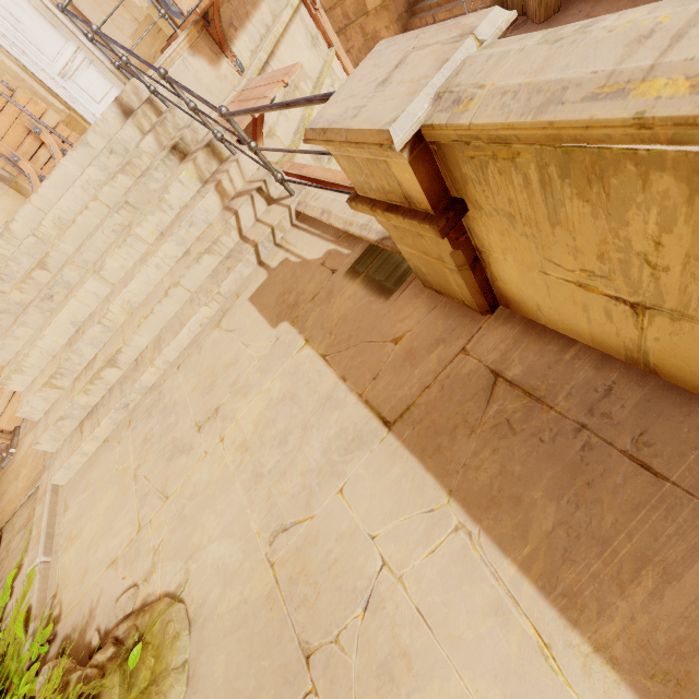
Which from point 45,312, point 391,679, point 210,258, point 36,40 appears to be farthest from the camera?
point 36,40

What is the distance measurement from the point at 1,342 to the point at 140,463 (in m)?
3.10

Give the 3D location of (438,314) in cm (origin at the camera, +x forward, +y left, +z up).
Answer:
(211, -54, 21)

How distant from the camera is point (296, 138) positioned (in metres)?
6.79

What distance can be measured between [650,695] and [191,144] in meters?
5.89

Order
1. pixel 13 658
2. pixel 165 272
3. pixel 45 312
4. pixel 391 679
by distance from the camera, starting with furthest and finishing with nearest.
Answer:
pixel 45 312, pixel 165 272, pixel 13 658, pixel 391 679

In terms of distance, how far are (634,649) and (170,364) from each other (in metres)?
3.99

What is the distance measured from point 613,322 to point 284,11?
8997 mm

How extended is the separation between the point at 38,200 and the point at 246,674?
21.2ft

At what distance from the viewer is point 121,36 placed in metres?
6.95

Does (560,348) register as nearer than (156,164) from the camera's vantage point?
Yes

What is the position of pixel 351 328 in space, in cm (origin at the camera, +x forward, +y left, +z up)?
(248, -1, 15)

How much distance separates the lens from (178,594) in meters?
2.18

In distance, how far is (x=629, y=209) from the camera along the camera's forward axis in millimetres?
856

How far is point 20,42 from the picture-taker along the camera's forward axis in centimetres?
704

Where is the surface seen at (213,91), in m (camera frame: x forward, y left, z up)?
(5.72, 2.23, 4.23)

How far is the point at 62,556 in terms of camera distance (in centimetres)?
315

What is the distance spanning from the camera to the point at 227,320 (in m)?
3.56

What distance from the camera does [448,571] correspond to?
1440 mm

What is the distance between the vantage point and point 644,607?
1.10m

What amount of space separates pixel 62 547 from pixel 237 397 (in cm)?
229

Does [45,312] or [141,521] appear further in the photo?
[45,312]

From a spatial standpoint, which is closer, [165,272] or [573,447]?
[573,447]
